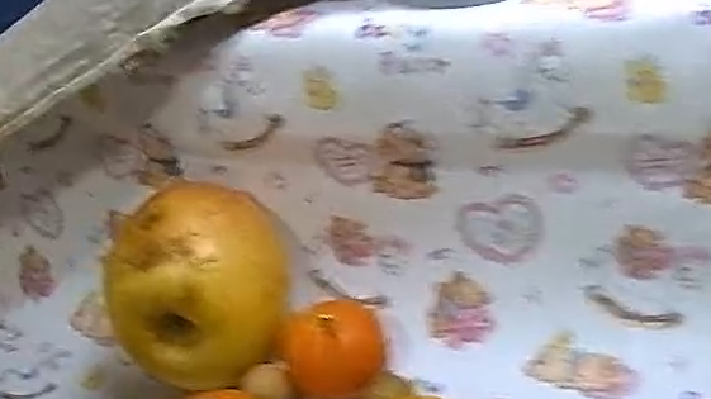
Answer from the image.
| the large orange seen at (332, 343) grip opening | 43 mm |
| the big yellow apple seen at (199, 262) depth estimate | 303 mm |
| real distance the big yellow apple seen at (199, 262) to the large orange seen at (332, 343) | 64 mm |
